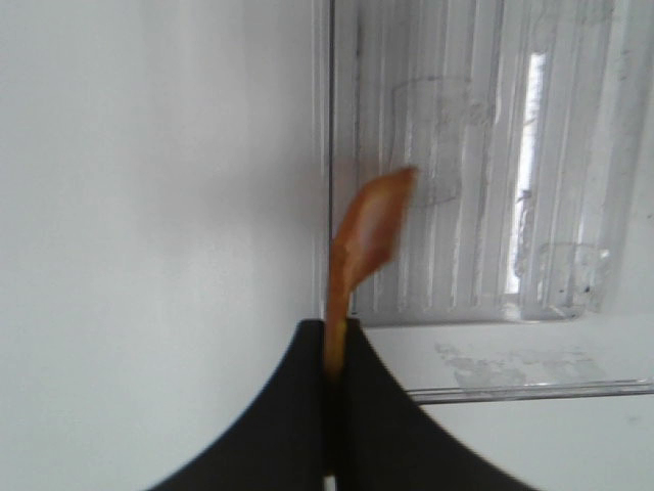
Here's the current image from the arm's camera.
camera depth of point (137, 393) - 23.1 cm
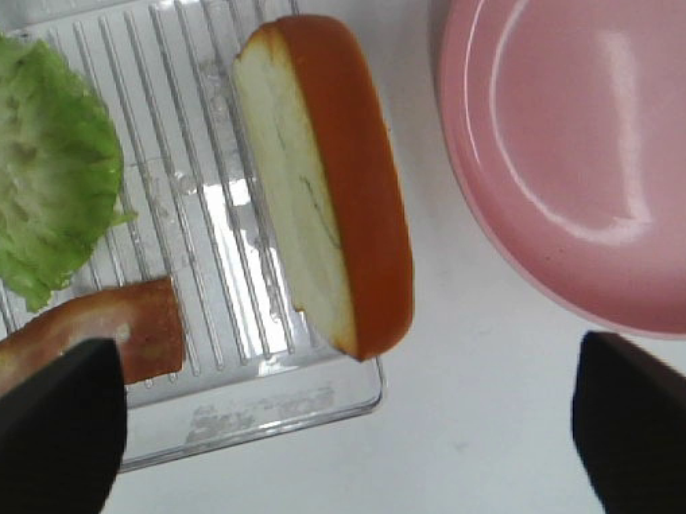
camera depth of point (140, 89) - 27.9 cm
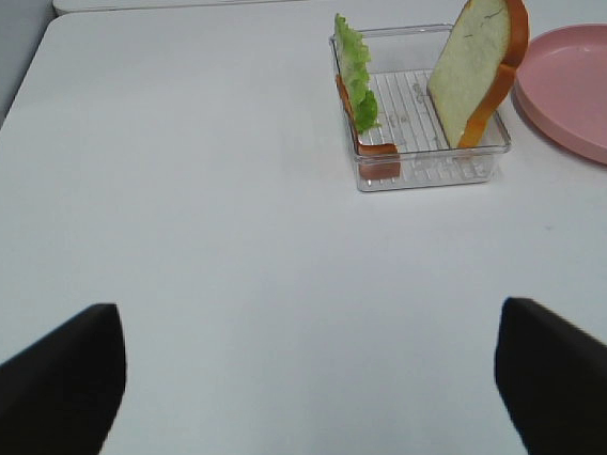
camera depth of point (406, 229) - 44.2 cm
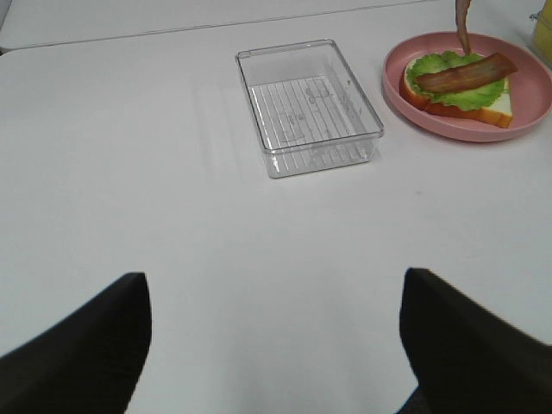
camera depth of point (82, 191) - 38.9 cm
